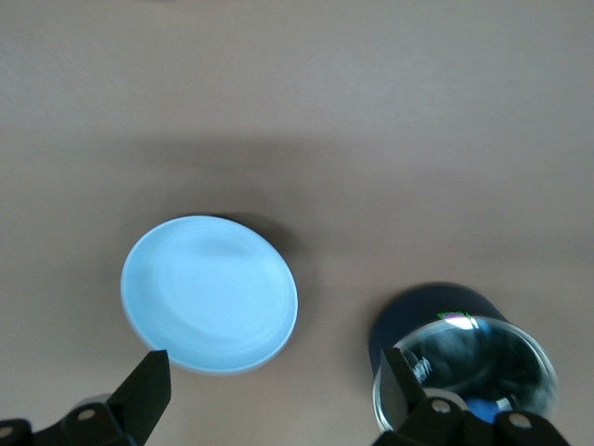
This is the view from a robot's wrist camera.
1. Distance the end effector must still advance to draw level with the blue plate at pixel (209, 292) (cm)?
25.6 cm.
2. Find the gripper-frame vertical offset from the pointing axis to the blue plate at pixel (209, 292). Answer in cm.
Down by 5.0 cm.
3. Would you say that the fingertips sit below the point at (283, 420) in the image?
No.
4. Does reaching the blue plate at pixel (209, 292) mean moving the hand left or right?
Left.
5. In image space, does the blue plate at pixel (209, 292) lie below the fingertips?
No.
